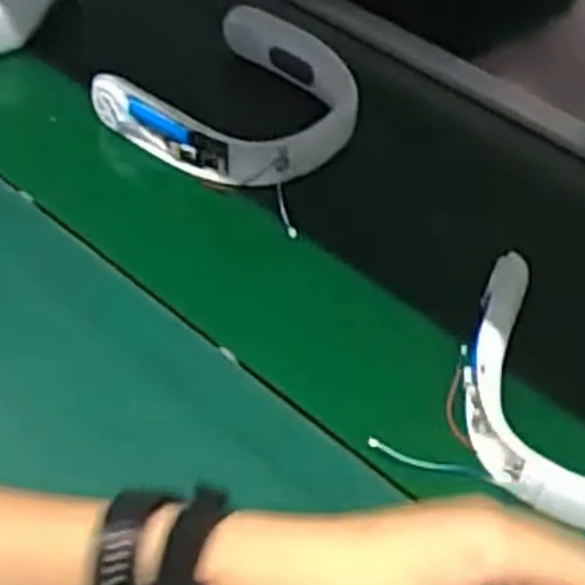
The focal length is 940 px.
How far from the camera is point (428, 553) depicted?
397 millimetres

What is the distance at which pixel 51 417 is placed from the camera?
0.657 meters

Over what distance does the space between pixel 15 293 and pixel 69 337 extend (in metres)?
0.065

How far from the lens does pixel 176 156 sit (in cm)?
83.9

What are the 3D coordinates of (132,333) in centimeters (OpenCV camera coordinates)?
(-11.5, 3.0, 69.6)

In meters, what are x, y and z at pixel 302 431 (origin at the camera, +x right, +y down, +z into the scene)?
(0.008, 0.094, 0.635)

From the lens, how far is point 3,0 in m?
0.943

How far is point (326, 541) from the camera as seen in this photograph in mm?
405

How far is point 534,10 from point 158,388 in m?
0.871

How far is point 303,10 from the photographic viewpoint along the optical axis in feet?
3.570

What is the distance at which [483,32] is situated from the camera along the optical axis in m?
1.340

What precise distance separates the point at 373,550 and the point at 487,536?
49 millimetres

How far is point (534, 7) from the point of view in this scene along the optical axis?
1.267 meters

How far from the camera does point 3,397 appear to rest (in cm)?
66.6

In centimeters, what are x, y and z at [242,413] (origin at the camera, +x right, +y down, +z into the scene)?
(-3.3, 8.3, 64.7)
